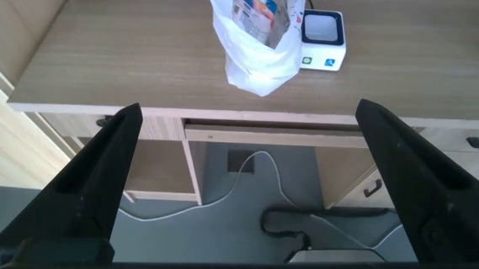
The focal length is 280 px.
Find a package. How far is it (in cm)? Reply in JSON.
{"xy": [254, 5], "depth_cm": 48.3}
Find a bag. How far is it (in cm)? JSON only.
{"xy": [262, 66], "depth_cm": 43.0}
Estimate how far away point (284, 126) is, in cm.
59.3
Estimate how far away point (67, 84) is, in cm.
53.5
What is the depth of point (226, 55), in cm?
52.8
